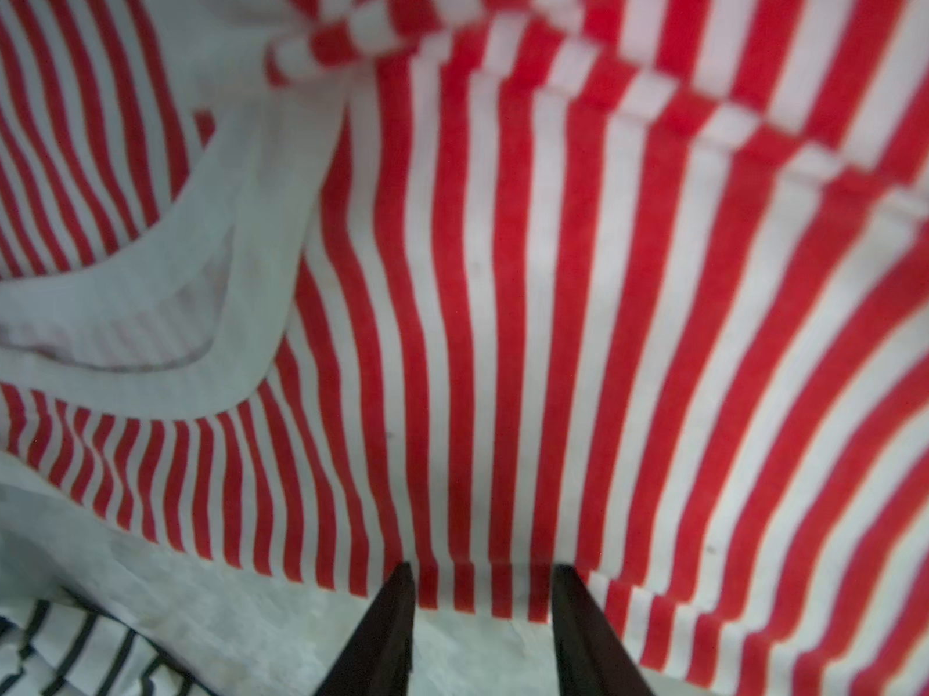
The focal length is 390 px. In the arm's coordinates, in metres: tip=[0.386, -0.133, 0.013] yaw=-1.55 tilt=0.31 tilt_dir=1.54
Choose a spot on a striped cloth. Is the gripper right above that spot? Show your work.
Striped cloth: at (590, 286)
Spot straight below the gripper: (480, 561)
Error right in the picture: about 0.018 m
Error up in the picture: about 0.068 m
Picture right, in the arm's axes = (cos(yaw), sin(yaw)) = (cos(-1.55), sin(-1.55)) = (0.021, -1.000)
Picture up, in the arm's axes = (-sin(yaw), cos(yaw)) = (1.000, 0.021)
Move = error right * picture right + error up * picture up = 0.018 * (0.021, -1.000) + 0.068 * (1.000, 0.021) = (0.068, -0.017) m
Goal = tip + move = (0.386, -0.133) + (0.068, -0.017) = (0.454, -0.150) m
Distance to move = sqrt(0.068^2 + (-0.017)^2) = 0.070 m
Lined up (within 0.02 m)? 0.070 >= 0.02, so no
